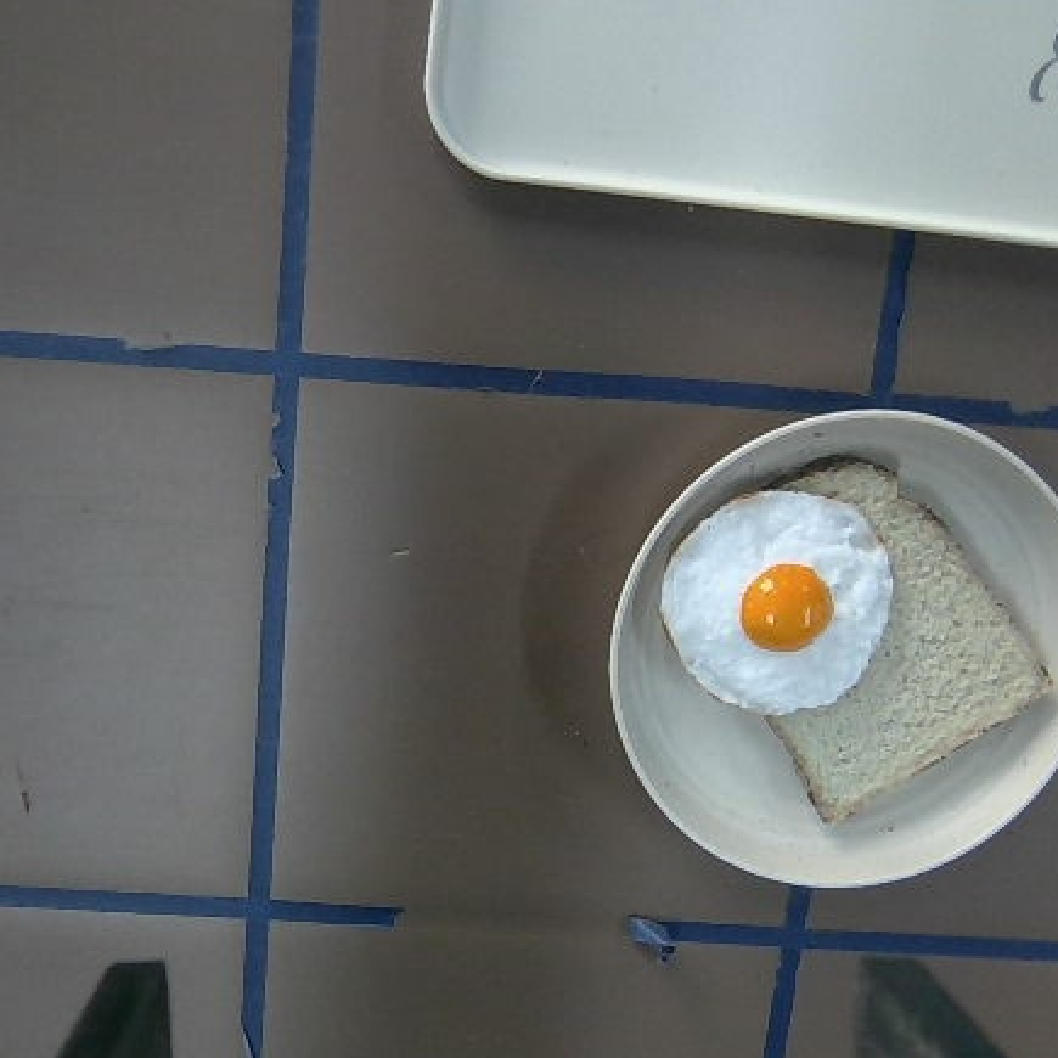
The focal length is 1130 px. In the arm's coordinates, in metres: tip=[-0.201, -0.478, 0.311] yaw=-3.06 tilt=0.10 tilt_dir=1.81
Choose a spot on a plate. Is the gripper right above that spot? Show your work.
Plate: pixel (708, 757)
Going straight down, the gripper lands at: (432, 567)
Error right in the image ~ 0.118 m
Error up in the image ~ -0.083 m
Image right, in the arm's axes = (cos(yaw), sin(yaw)) = (cos(-3.06), sin(-3.06)) = (-0.997, -0.082)
Image up, in the arm's axes = (-sin(yaw), cos(yaw)) = (0.082, -0.997)
Move = error right * image right + error up * image up = 0.118 * (-0.997, -0.082) + (-0.083) * (0.082, -0.997) = (-0.124, 0.073) m
New position = tip + move = (-0.201, -0.478) + (-0.124, 0.073) = (-0.325, -0.405) m
Length of the move = sqrt((-0.124)**2 + 0.073**2) = 0.144 m
Lined up (within 0.02 m)? 0.144 >= 0.02, so no
